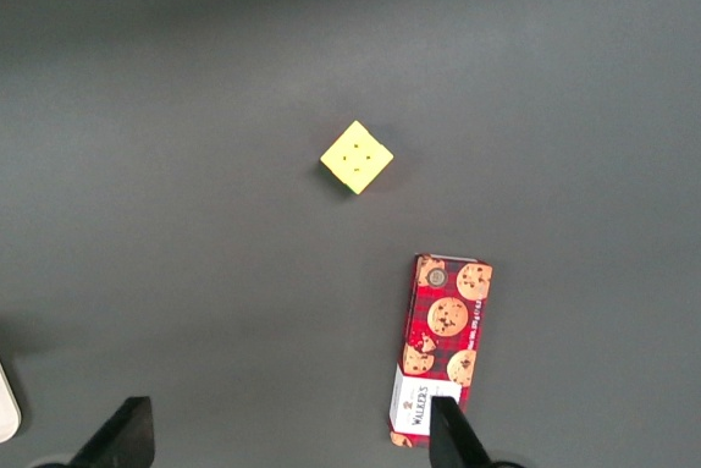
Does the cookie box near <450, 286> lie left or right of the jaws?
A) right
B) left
A)
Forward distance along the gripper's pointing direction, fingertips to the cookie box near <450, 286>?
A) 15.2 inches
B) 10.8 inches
A)
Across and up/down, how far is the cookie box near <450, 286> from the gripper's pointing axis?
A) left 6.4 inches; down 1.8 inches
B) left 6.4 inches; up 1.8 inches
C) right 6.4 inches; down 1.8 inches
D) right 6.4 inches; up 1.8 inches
C)
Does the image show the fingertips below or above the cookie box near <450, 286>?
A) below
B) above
A)
